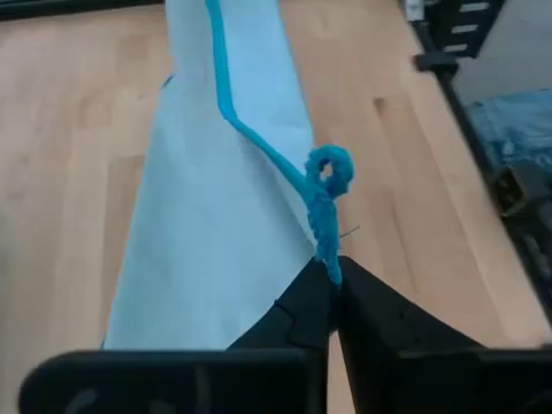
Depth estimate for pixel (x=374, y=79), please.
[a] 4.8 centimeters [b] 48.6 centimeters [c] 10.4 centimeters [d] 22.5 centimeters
b
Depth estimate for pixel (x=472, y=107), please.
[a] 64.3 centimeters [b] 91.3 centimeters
a
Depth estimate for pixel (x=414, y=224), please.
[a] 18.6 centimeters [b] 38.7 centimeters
b
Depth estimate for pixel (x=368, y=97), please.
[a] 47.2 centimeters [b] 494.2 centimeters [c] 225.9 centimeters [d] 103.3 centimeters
a
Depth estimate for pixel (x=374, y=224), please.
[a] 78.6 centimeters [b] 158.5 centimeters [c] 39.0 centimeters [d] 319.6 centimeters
c
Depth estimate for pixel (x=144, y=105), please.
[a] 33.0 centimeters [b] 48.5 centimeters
b
